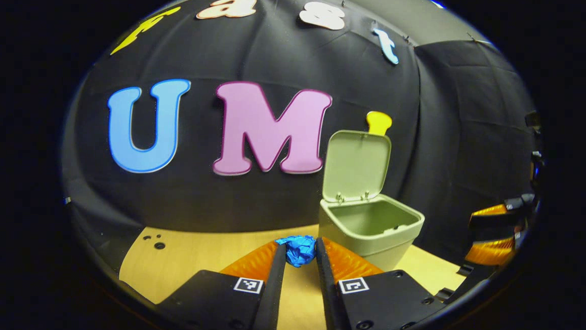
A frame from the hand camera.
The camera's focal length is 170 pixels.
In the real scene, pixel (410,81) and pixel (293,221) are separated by 1.111 m, point to point.
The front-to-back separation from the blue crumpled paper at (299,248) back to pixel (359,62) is 0.390 m.
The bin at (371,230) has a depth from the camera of 0.426 m.
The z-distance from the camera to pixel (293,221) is 0.620 m.
